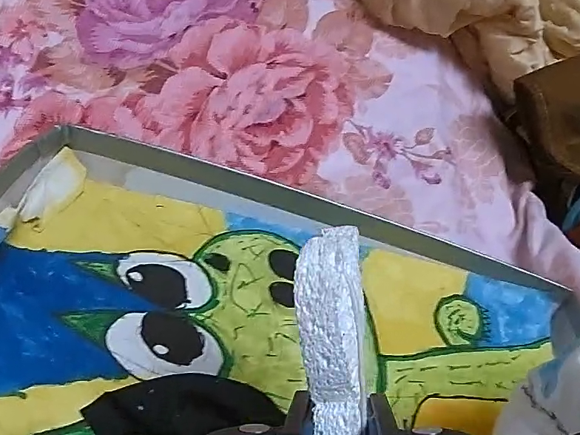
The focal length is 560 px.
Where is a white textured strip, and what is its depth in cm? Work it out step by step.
Pixel: (329, 317)
Edge pixels: (307, 390), (365, 385)
Size in the image = √((365 − 307)² + (390 − 385)²) = 58 px
Real size ≈ 1.3 cm
Depth = focal length × real size / size in the image = 560 × 1.3 / 58 = 12.6 cm
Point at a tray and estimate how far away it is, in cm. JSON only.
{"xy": [217, 176], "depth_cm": 31.9}
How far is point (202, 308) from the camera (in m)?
0.27
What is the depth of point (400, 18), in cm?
43.7
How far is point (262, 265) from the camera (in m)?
0.31
